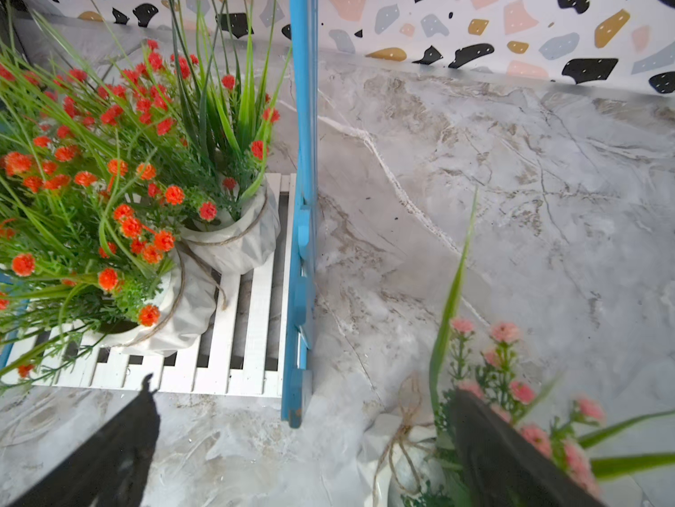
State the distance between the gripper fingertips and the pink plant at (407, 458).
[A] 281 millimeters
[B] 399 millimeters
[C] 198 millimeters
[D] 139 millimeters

D

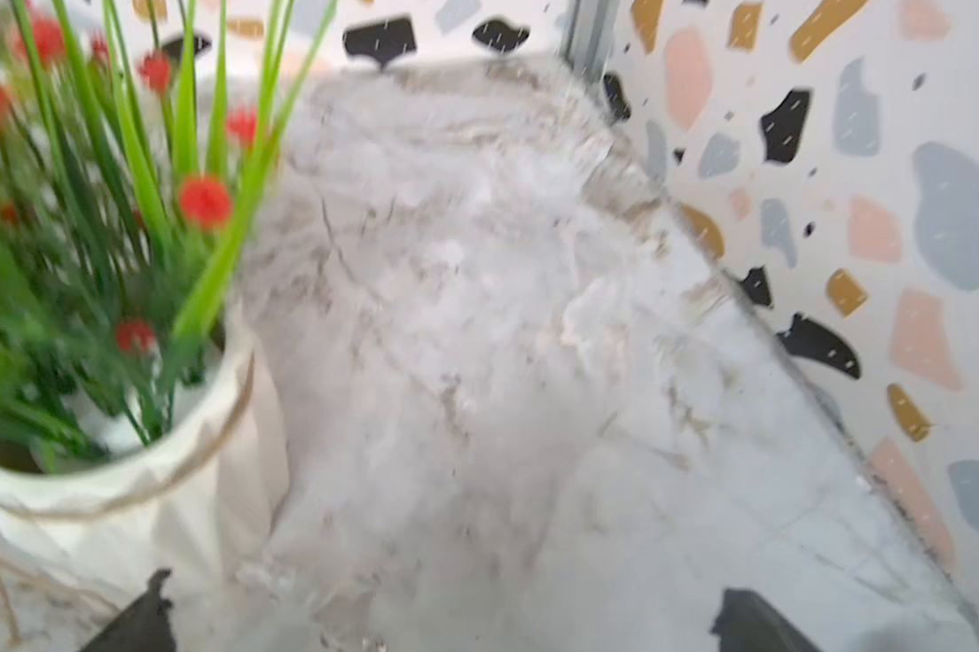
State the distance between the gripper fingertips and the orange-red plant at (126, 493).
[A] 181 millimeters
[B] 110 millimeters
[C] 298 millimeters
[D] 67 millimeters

B

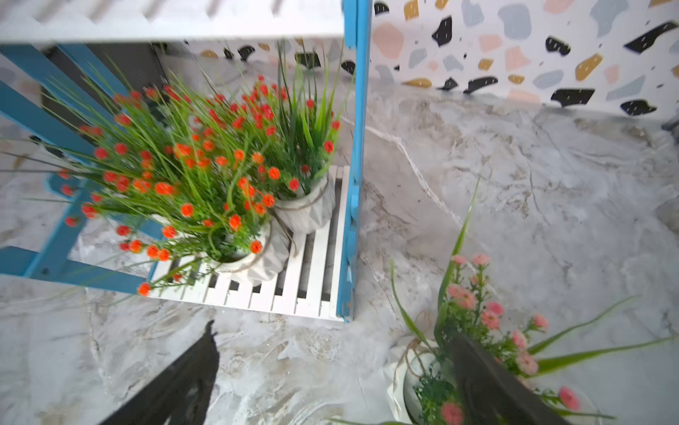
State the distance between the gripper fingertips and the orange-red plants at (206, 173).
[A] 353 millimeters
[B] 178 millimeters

B

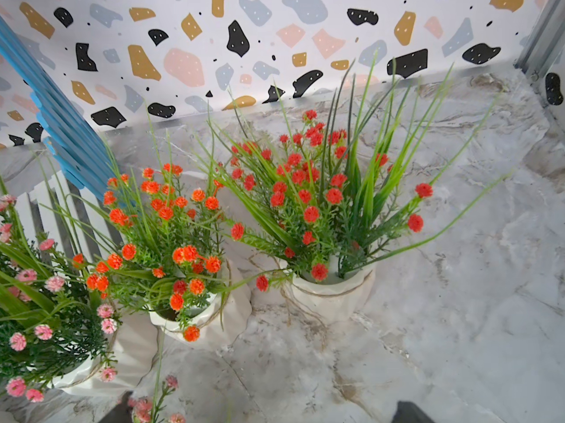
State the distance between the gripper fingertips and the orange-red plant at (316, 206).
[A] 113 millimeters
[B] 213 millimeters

A

